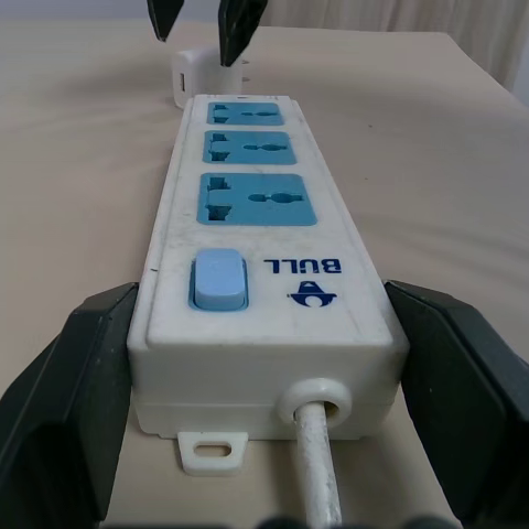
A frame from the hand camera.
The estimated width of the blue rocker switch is 12 millimetres.
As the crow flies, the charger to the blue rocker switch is 234 millimetres.
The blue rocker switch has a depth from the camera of 92 millimetres.
